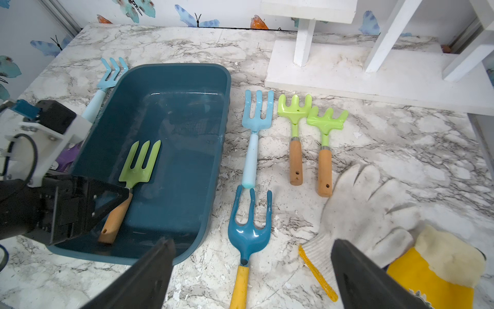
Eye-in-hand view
forward end effector travel left to the light blue fork at (254, 123) (meters): 0.297
fingertips to the white knit glove (meters): 0.261
side offset from the fingertips to the light blue fork at (254, 123) (meters): right by 0.012
